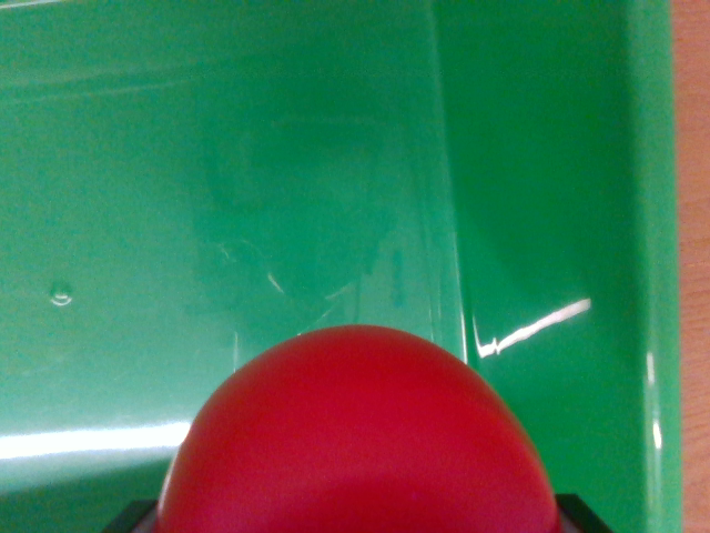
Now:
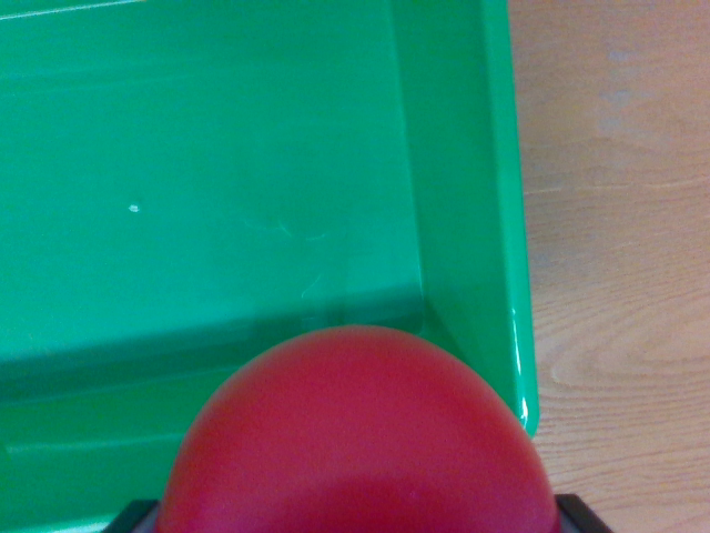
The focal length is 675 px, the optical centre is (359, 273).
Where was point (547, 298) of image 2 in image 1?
hidden
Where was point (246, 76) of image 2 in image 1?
[224, 110]
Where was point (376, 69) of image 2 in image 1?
[413, 100]
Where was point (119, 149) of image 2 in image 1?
[36, 216]
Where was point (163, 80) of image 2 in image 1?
[101, 117]
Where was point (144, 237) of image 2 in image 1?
[75, 340]
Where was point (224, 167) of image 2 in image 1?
[192, 240]
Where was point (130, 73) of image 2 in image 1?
[51, 107]
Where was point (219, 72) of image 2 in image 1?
[183, 105]
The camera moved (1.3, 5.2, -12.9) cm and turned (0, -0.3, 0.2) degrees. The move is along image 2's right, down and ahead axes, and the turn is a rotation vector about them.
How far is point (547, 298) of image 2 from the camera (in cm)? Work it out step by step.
Match in image 1: hidden, so can't triangulate
Depth by eye ≈ 46.4 cm
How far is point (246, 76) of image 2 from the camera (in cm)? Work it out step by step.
Match in image 1: (224, 110)
Lens distortion: small
With the camera's turn undone = (224, 110) rotated by (0, 0.3, -0.2) degrees = (227, 111)
Shift in y = 111 − 76 = 35 px
Pixels from centre = 111 − 273 = -162 px
Depth = (focal length × move down − pixels from centre × move ahead) ÷ shift = (675 × 5.2 − (-162) × (-12.9)) ÷ 35 = (3510 − 2089.8) ÷ 35 = 1420.2 ÷ 35 = 40.6 cm
